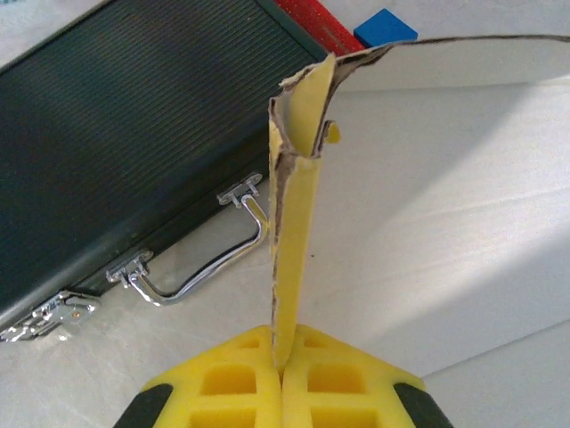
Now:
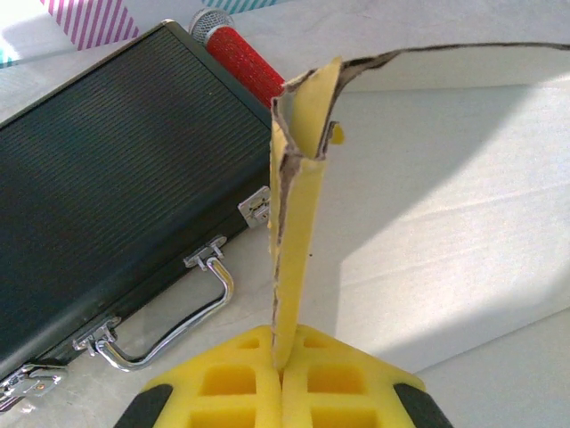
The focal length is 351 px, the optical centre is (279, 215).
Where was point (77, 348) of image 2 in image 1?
[110, 279]
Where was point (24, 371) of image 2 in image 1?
[61, 297]
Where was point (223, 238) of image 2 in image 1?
[259, 175]
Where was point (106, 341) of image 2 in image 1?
[139, 274]
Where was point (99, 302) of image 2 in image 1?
[132, 234]
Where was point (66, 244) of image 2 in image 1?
[97, 175]
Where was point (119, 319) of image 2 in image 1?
[152, 254]
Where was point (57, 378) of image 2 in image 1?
[91, 308]
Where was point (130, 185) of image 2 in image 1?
[162, 115]
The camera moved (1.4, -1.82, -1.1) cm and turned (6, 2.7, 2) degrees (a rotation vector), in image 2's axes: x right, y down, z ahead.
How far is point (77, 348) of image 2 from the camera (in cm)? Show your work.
Match in image 1: (110, 279)
Lens distortion: small
Corrected for the turn = (110, 279) rotated by (-6, -2.7, -2) degrees = (87, 326)
Parallax in y = 326 - 348 = -22 px
Pixels from centre = 326 - 215 = 111 px
Depth = (focal length * move down - pixels from centre * move ahead) / parallax = (351 * (-1.82) - 111 * (-1.1)) / (-22) = (-638.82 - (-122.1)) / (-22) = -516.72 / (-22) = 23.5 cm
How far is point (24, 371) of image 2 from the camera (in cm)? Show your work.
Match in image 1: (61, 297)
Lens distortion: small
Corrected for the turn = (61, 297) rotated by (-6, -2.7, -2) degrees = (34, 349)
Parallax in y = 349 - 371 = -22 px
Pixels from centre = 349 - 215 = 134 px
Depth = (focal length * move down - pixels from centre * move ahead) / parallax = (351 * (-1.82) - 134 * (-1.1)) / (-22) = (-638.82 - (-147.4)) / (-22) = -491.42 / (-22) = 22.3 cm
